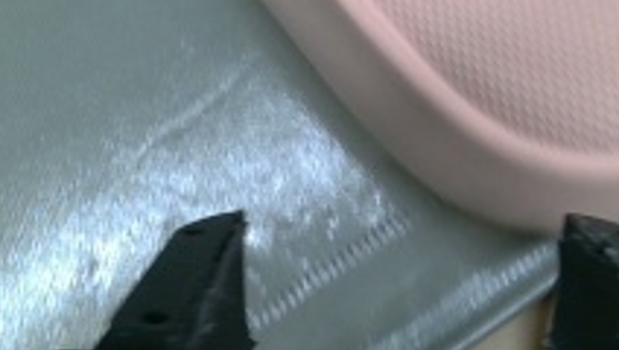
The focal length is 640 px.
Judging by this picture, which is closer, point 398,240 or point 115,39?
point 398,240

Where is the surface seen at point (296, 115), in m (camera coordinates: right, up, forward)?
(-0.007, 0.032, 0.346)

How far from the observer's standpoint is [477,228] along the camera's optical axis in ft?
1.056

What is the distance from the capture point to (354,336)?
1.010 feet

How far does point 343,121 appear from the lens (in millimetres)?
345

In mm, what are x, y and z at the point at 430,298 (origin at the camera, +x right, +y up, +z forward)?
(61, -63, 312)

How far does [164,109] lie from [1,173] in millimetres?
90

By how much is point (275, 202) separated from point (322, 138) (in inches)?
1.70

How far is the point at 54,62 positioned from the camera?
0.362 metres

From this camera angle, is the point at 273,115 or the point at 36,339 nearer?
the point at 36,339

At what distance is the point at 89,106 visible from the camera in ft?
1.155

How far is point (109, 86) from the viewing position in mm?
356

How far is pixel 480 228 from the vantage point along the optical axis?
32.2 centimetres

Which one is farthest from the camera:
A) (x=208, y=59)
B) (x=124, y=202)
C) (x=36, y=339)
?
(x=208, y=59)

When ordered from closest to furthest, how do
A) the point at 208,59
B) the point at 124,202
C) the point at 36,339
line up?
the point at 36,339 < the point at 124,202 < the point at 208,59

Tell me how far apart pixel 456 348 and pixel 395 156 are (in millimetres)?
103

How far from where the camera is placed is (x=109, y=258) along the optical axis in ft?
1.053

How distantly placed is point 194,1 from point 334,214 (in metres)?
0.150

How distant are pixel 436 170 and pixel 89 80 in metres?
0.194

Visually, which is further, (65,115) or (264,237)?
(65,115)

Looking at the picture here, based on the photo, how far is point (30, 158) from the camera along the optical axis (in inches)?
13.44

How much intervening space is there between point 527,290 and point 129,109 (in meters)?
0.230

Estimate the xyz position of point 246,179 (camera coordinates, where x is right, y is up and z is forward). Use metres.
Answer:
(-0.032, -0.003, 0.334)
